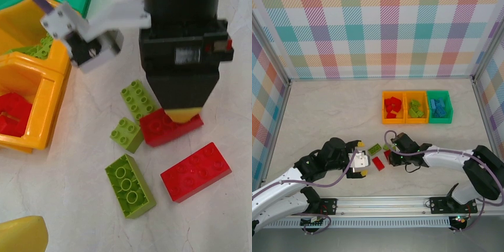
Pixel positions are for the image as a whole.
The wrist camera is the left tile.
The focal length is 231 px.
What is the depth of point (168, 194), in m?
0.247
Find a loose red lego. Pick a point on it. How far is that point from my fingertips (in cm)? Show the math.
Where the fingertips would meet: at (161, 228), depth ≈ 9.3 cm
Loose red lego: at (196, 171), depth ≈ 22.5 cm
Forward = object depth - fingertip depth = 22.5 - 9.3 = 13.2 cm
Right of the fingertips ≈ 3.5 cm
Down from the fingertips ≈ -0.6 cm
Straight-line distance = √(forward² + right² + down²) = √(13.2² + 3.5² + (-0.6)²) = 13.7 cm
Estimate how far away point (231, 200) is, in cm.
22.0
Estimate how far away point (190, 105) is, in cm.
20.4
